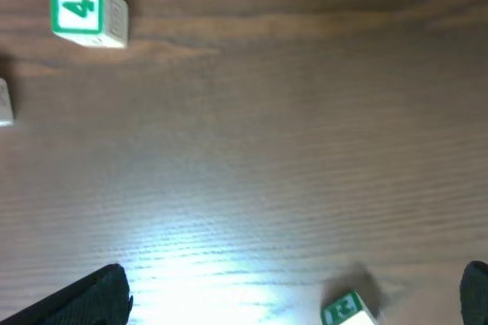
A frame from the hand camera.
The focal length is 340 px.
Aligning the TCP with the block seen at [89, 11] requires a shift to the left.
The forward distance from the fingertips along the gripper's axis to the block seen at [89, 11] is 13.8cm.
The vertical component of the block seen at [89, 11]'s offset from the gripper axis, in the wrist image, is 7.0cm up.
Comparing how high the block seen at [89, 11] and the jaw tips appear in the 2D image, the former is higher.
